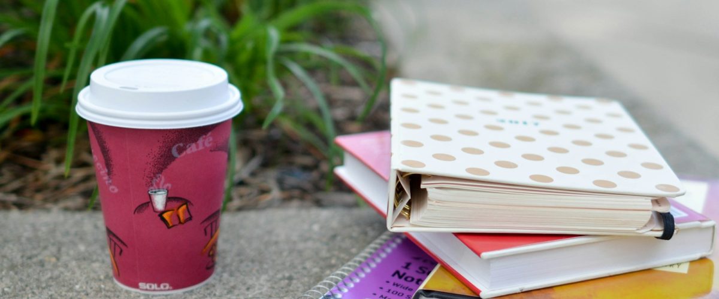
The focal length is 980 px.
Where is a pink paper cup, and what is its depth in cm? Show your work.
Position in the image: (159, 167)
Endpoints: (157, 60), (164, 292)
Apparent size = √((164 − 157)² + (292 − 60)²) = 232 px
Actual size ≈ 12.9 cm
Distance = focal length × actual size / apparent size = 980 × 12.9 / 232 = 54.5 cm
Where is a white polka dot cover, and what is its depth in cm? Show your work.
Position in the image: (521, 143)
Endpoints: (392, 125), (665, 162)
Apparent size = √((665 − 392)² + (162 − 125)²) = 275 px
Actual size ≈ 16.5 cm
Distance = focal length × actual size / apparent size = 980 × 16.5 / 275 = 58.8 cm
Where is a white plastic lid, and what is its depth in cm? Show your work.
Position in the image: (158, 94)
Endpoints: (78, 96), (238, 94)
Apparent size = √((238 − 78)² + (96 − 94)²) = 160 px
Actual size ≈ 8.7 cm
Distance = focal length × actual size / apparent size = 980 × 8.7 / 160 = 53.3 cm
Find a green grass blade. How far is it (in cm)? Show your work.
Position in the image: (83, 79)
Endpoints: (65, 176), (102, 5)
Apparent size = √((102 − 65)² + (176 − 5)²) = 175 px
Actual size ≈ 10.9 cm
Distance = focal length × actual size / apparent size = 980 × 10.9 / 175 = 61.0 cm
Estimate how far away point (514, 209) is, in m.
0.534
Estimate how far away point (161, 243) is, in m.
0.556
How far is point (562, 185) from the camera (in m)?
0.530
